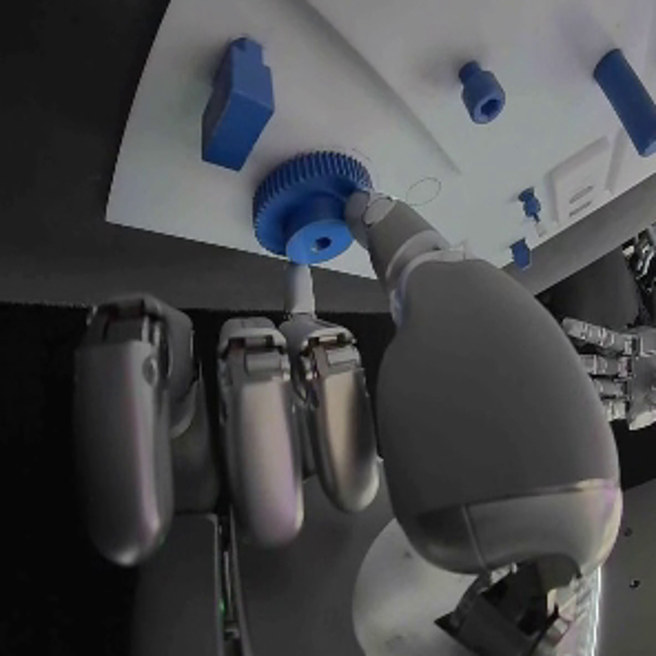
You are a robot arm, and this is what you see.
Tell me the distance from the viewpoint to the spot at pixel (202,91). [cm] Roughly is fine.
8 cm, roughly.
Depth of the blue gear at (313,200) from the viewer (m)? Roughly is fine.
It's about 0.12 m away.
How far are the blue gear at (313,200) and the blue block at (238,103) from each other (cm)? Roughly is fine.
About 6 cm, straight-line.
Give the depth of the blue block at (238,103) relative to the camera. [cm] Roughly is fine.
Around 6 cm.
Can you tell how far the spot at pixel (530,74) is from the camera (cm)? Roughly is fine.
Estimated at 7 cm.
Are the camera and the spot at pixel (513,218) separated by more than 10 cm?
yes
